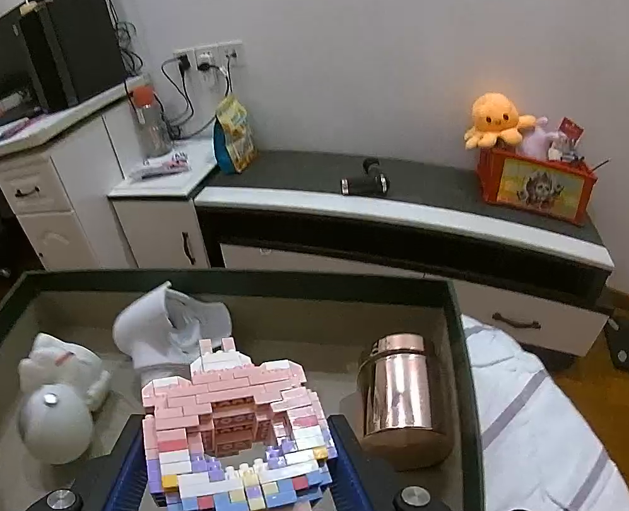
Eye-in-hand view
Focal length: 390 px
farther object (the dark shallow tray @ (460, 399) | the point at (229, 219)) = point at (229, 219)
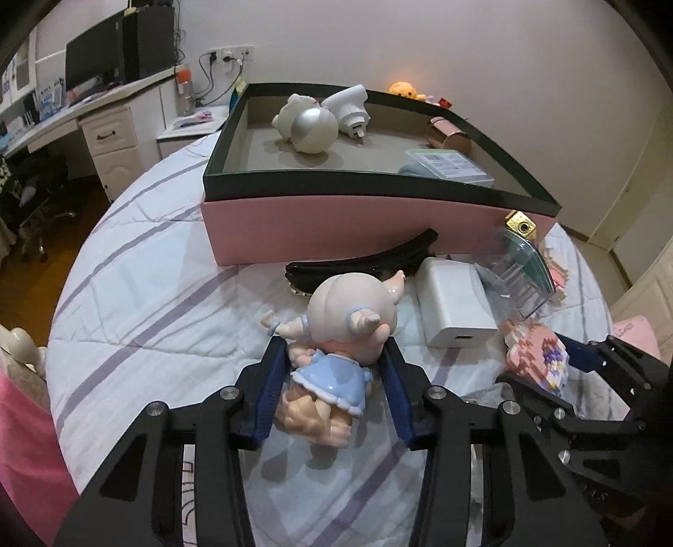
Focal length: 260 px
farther object (the white plug @ (349, 110) | the white charger @ (452, 305)) = white plug
